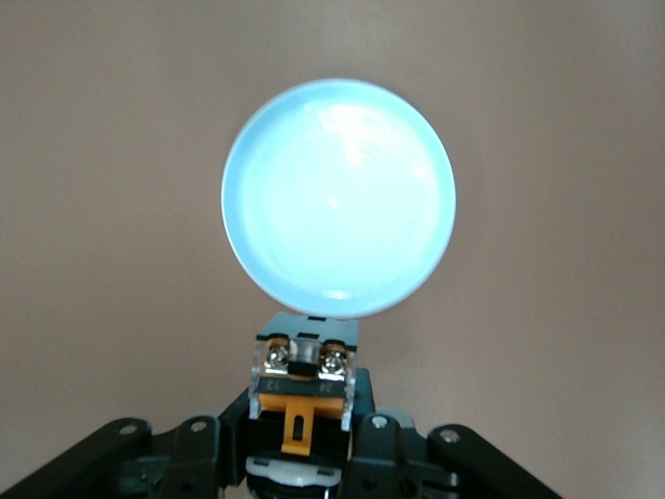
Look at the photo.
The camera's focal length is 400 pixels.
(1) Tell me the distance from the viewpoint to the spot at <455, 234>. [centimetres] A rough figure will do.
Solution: The spot at <455, 234> sits about 34 cm away.
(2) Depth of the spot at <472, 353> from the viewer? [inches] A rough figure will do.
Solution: I'd estimate 14 in.
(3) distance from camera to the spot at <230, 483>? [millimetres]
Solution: 86 mm from the camera.
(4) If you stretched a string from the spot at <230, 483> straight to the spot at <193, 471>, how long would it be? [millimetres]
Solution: I'd say 10 mm.
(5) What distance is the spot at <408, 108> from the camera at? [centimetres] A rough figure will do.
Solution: Roughly 31 cm from the viewpoint.
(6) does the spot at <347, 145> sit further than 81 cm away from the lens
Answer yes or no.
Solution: no
